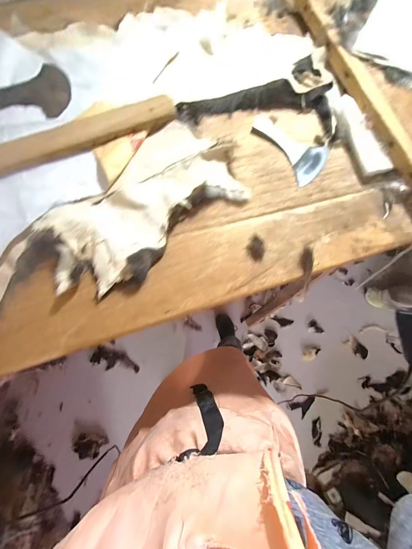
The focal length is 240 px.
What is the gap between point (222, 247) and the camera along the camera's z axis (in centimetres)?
36.2

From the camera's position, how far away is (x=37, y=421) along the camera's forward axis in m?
1.028

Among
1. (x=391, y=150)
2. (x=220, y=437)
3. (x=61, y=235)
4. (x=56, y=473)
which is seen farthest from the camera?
(x=56, y=473)

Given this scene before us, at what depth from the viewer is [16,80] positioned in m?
0.404

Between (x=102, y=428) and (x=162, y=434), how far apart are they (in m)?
0.850

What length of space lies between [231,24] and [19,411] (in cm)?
147.8

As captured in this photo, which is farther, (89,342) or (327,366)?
(327,366)

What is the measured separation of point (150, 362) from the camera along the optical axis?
1.132 meters

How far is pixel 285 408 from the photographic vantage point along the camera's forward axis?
111.7 cm

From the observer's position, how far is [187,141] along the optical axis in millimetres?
380

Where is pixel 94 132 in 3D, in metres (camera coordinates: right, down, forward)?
(-0.167, -0.212, 0.356)

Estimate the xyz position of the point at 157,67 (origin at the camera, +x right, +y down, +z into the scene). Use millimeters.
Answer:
(-85, -364, 419)

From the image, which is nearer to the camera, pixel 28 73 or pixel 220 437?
pixel 220 437

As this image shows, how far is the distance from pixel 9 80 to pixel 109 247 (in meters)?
0.354

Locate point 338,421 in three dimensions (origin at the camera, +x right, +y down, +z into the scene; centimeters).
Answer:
(61.3, 67.8, 109.7)

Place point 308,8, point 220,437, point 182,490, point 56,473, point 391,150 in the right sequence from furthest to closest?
point 56,473 → point 308,8 → point 391,150 → point 220,437 → point 182,490

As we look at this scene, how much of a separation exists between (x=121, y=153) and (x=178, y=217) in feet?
0.425

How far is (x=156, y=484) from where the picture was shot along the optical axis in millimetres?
236

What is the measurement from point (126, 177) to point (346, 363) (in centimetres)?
128.2

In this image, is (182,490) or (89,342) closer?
(182,490)

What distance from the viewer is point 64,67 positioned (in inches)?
16.31

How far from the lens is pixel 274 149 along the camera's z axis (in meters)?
0.409

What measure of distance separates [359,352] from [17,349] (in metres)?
1.351
